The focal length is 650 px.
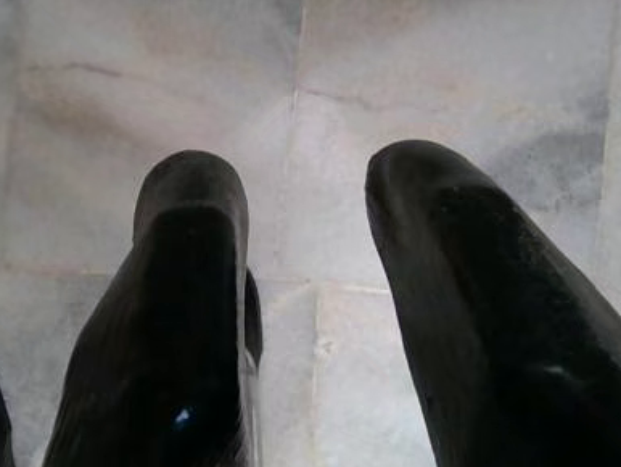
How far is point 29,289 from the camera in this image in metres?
0.60

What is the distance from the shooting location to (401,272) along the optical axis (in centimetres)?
8.7

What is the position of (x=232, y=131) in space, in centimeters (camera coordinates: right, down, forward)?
(-7.6, -9.9, 62.4)

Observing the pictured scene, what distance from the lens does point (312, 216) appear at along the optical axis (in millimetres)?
641

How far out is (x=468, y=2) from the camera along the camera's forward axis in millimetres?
650

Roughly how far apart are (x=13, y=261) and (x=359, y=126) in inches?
14.08

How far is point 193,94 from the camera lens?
2.000ft

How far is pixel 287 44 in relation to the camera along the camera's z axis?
0.62m

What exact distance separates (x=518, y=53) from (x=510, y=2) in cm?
5.2

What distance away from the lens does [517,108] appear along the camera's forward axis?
0.66 m

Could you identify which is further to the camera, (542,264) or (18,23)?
(18,23)

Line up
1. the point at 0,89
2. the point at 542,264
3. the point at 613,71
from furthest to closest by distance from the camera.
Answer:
the point at 613,71 → the point at 0,89 → the point at 542,264

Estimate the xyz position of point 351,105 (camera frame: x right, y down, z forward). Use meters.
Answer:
(0.040, -0.126, 0.643)

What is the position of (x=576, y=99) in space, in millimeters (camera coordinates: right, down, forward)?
(264, -135, 673)

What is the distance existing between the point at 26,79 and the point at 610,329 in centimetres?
61.8

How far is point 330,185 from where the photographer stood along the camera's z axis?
0.64m

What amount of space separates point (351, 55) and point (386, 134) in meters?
0.09

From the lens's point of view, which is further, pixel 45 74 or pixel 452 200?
pixel 45 74

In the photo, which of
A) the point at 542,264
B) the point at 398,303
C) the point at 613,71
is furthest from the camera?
the point at 613,71

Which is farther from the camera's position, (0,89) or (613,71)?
(613,71)

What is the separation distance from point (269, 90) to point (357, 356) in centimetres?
27.0

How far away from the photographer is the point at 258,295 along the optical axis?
25.13 inches
